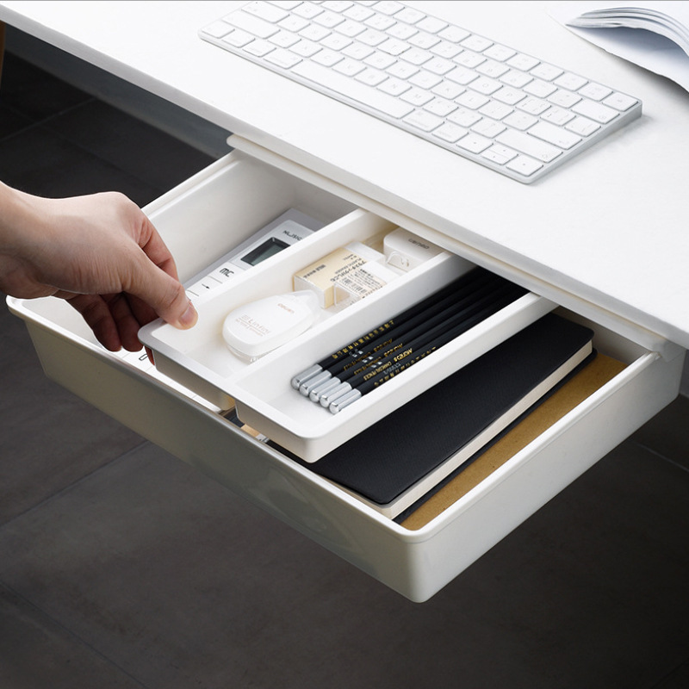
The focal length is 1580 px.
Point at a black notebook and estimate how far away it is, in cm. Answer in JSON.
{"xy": [456, 417], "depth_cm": 98.2}
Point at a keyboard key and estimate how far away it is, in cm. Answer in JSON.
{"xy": [352, 90], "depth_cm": 112.1}
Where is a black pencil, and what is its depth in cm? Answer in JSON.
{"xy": [389, 326], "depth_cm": 101.9}
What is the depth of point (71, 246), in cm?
97.5
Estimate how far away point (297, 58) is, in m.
1.159
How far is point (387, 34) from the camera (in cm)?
118.0
